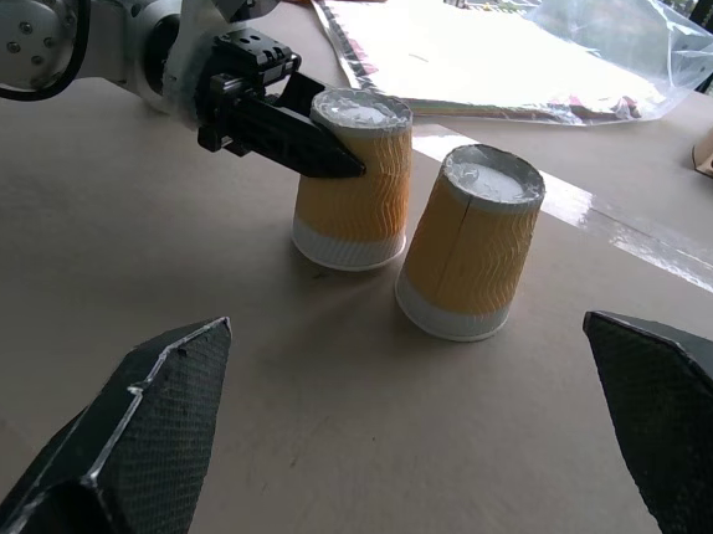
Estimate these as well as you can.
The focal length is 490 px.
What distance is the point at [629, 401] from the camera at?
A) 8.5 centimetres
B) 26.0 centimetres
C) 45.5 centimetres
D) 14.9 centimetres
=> A
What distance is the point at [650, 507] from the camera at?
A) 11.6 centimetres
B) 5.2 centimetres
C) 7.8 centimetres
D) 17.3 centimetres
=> C
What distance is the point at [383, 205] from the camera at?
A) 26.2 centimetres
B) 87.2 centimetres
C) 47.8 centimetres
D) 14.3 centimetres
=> A
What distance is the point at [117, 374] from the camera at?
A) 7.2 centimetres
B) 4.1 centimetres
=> A
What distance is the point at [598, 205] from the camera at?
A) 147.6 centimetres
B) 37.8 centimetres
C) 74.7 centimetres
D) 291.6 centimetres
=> B
